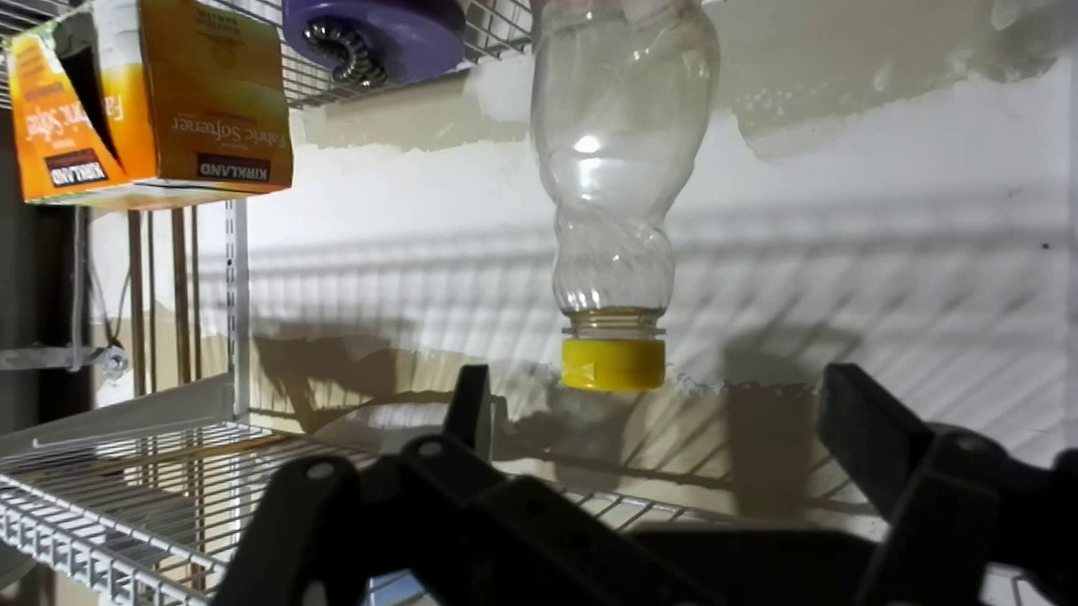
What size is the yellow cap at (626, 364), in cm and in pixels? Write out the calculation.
Actual span: about 3.3 cm
Edge pixels: (563, 364), (664, 364)
Span in pixels = 664 - 563 = 101 px
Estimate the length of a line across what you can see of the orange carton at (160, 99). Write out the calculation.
Actual span: about 20.5 cm
Edge pixels: (13, 117), (282, 86)
Span in pixels = sqrt((282 - 13)^2 + (117 - 86)^2) = 271 px
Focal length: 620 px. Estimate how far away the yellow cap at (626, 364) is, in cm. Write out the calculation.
Distance from the camera = focal length * actual span / span in pixels = 620 * 3.3 / 101 = 20.3 cm
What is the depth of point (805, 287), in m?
0.444
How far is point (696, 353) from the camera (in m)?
0.489
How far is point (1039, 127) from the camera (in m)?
0.373
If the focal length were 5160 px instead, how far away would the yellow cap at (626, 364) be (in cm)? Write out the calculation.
Distance from the camera = focal length * actual span / span in pixels = 5160 * 3.3 / 101 = 168.6 cm
